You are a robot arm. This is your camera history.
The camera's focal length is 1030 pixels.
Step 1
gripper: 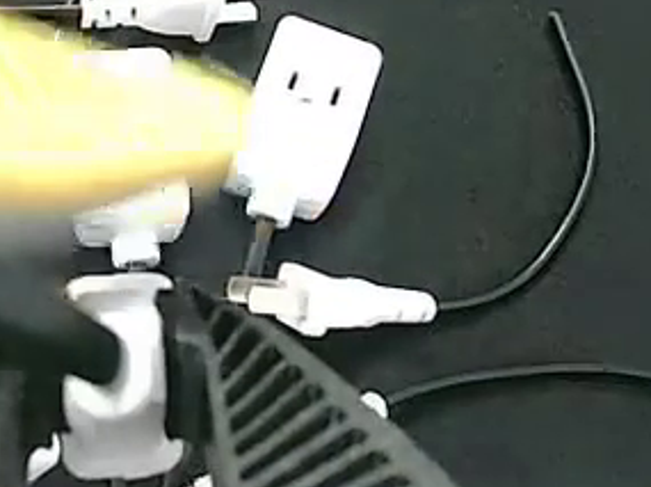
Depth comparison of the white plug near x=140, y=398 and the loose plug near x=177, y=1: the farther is the loose plug.
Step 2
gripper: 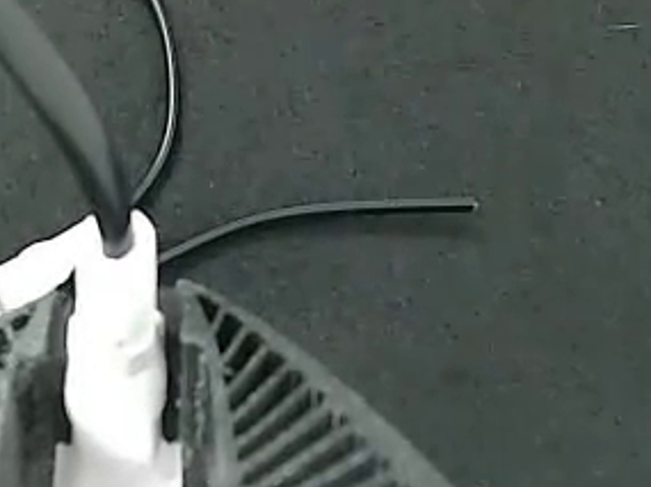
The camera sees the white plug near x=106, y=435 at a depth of 4.9 inches.
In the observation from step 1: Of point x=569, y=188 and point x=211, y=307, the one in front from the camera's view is point x=211, y=307.
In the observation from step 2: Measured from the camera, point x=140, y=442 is 5.0 inches away.
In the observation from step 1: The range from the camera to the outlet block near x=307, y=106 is 10.6 inches.
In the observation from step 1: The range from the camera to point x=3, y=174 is 3.4 inches.
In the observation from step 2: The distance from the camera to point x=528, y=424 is 10.3 inches.
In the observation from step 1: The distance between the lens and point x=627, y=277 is 11.6 inches.
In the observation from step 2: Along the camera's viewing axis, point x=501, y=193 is 11.4 inches out.
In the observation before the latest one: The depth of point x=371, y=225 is 11.1 inches.
